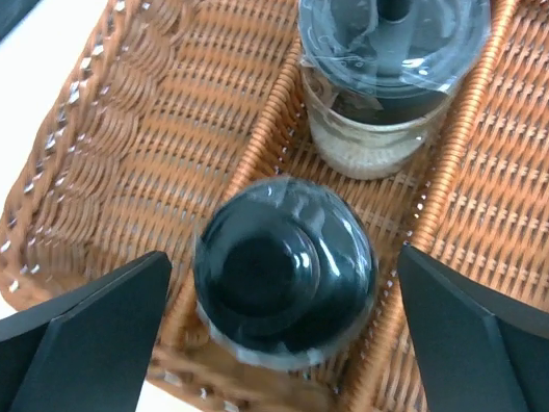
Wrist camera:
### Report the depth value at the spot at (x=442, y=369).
roughly 102 millimetres

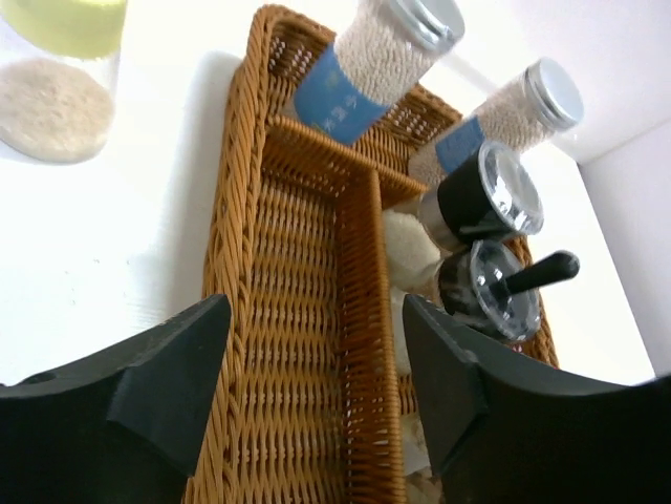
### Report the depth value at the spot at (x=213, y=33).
roughly 348 millimetres

